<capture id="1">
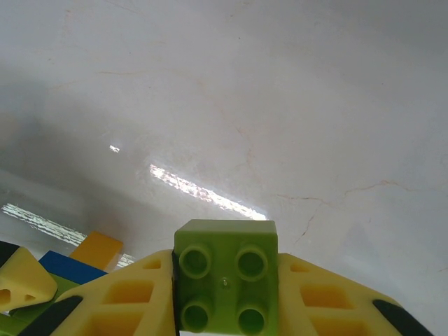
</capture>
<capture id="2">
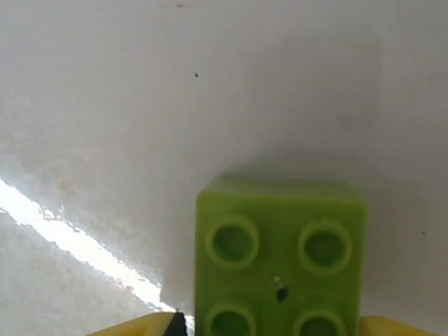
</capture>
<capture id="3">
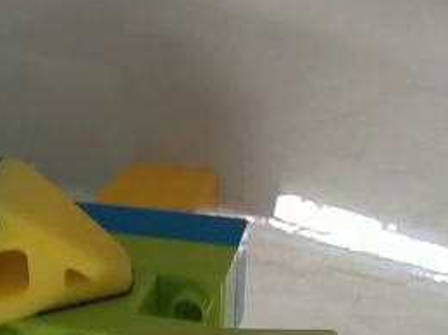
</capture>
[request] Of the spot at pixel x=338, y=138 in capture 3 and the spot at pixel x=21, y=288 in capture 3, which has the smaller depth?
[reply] The spot at pixel x=21, y=288 in capture 3
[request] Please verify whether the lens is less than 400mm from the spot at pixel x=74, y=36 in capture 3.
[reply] Yep
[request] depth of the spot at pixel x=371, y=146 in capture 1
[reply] 205mm
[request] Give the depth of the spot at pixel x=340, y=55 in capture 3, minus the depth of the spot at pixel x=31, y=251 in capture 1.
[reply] -71mm
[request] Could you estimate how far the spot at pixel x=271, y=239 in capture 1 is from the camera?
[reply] 79mm
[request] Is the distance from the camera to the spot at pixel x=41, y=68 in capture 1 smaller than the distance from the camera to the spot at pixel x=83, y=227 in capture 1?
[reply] Yep
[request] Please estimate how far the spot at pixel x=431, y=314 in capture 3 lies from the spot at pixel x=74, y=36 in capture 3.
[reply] 152mm
